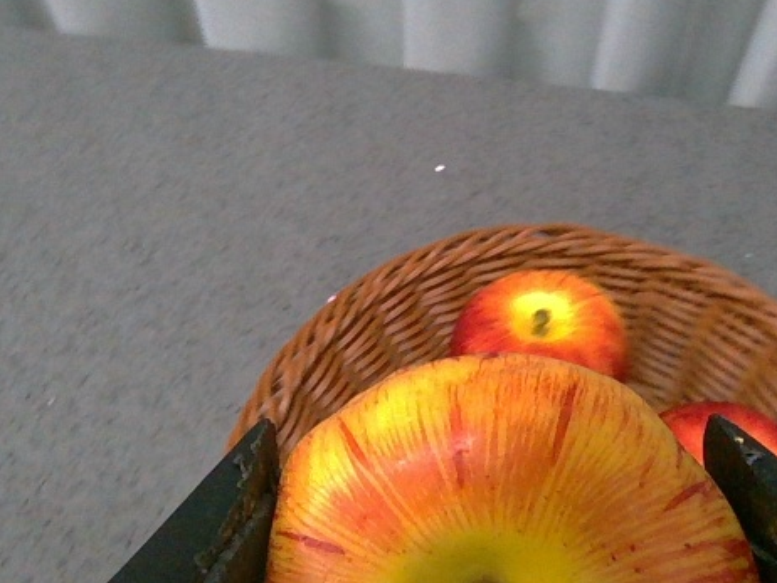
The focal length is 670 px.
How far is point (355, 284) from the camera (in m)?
0.286
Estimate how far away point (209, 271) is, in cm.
38.0
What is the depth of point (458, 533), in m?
0.076
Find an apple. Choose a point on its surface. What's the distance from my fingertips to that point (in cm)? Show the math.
Where the fingertips would meet: at (475, 428), depth ~ 10.2 cm
Apple: at (496, 516), depth ~ 7.6 cm
Ahead = object depth - fingertip depth = 7.6 - 10.2 = -2.6 cm
Right of the fingertips ~ 0.0 cm
Down from the fingertips ~ 0.5 cm
Distance = sqrt(ahead**2 + right**2 + down**2) = sqrt((-2.6)**2 + 0.0**2 + 0.5**2) = 2.6 cm
